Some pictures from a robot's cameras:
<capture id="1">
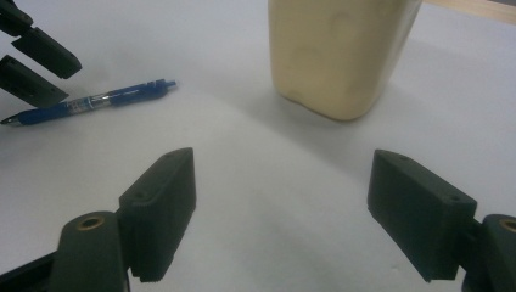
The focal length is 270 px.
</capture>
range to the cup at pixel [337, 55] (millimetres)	160
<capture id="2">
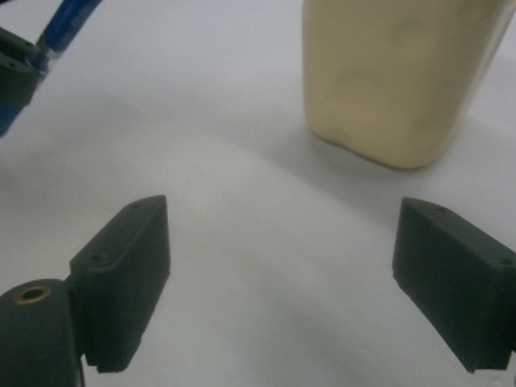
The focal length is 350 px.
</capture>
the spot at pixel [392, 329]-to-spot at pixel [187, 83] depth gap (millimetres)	129
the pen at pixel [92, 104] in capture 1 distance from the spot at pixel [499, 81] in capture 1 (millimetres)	354
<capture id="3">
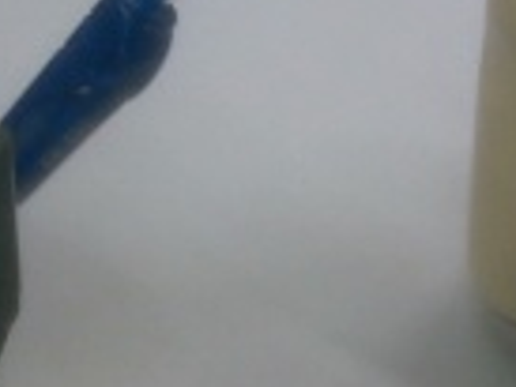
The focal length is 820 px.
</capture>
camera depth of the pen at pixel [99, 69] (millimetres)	128
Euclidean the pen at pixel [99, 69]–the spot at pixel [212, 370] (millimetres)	125
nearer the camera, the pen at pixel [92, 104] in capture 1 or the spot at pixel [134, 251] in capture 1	spot at pixel [134, 251] in capture 1
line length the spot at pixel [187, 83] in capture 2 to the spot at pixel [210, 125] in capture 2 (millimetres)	59
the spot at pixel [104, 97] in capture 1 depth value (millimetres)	229
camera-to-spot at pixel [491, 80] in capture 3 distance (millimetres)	186
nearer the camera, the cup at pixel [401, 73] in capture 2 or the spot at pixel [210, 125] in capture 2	cup at pixel [401, 73] in capture 2
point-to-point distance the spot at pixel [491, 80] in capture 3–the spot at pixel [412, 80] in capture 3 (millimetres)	136
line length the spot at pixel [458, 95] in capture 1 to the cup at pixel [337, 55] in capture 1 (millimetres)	134
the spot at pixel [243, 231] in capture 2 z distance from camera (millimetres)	184
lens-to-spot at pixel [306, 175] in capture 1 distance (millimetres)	181
